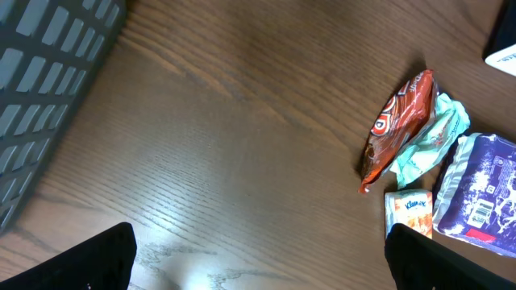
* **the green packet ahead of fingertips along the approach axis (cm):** 19.7
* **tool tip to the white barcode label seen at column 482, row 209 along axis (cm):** 16.8
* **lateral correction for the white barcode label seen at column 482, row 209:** right
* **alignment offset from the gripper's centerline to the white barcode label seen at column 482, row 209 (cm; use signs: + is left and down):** (-26.0, 12.8)
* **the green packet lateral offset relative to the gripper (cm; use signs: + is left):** -18.9
